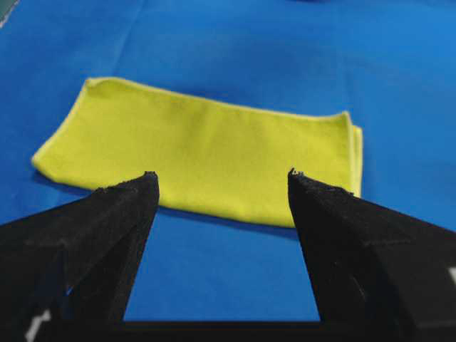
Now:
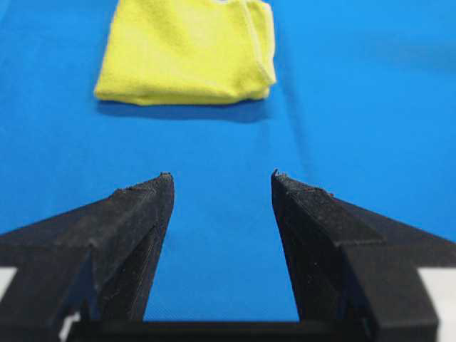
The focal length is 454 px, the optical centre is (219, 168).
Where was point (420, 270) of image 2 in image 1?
on the gripper
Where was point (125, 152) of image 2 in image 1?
[197, 283]
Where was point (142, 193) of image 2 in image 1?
on the gripper
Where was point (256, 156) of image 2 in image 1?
hidden
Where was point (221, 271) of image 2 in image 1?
out of view
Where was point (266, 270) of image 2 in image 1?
out of view
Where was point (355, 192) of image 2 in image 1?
out of view
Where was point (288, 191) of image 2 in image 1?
on the gripper
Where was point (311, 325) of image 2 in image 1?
on the gripper
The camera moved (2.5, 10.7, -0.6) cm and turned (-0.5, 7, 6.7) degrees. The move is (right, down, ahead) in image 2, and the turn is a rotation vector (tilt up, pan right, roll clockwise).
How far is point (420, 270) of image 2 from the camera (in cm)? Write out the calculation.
In image 1: it moves with the camera, so can't triangulate
Estimated depth ≈ 7.3 cm
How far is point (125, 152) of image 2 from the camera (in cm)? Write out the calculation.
In image 1: (197, 283)
Lens distortion: small
Corrected for the turn = (197, 283) rotated by (0.5, -7, -6.7) degrees = (155, 285)
Shift in y = 285 − 152 = 133 px
Pixels from centre = 285 − 168 = 117 px
Depth = (focal length × move down − pixels from centre × move ahead) / shift = (454 × 10.7 − 117 × (-0.6)) / 133 = (4857.8 − (-70.2)) / 133 = 4928 / 133 = 37.1 cm
